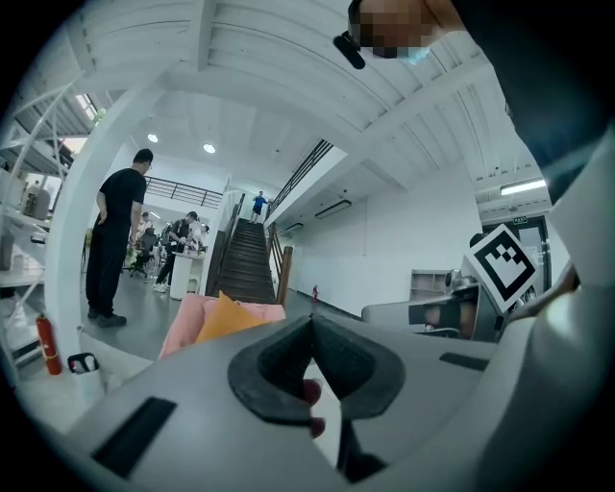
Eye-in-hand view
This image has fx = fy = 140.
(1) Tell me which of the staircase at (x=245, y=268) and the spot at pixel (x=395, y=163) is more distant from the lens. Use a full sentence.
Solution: In this photo, of the staircase at (x=245, y=268) and the spot at pixel (x=395, y=163), the more distant one is the staircase at (x=245, y=268).
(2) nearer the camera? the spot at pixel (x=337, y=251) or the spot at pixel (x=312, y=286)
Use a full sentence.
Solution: Of the spot at pixel (x=337, y=251) and the spot at pixel (x=312, y=286), the shallower in depth is the spot at pixel (x=337, y=251).
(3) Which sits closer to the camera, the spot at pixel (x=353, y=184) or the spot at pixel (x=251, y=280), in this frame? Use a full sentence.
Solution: Of the spot at pixel (x=353, y=184) and the spot at pixel (x=251, y=280), the shallower in depth is the spot at pixel (x=353, y=184).
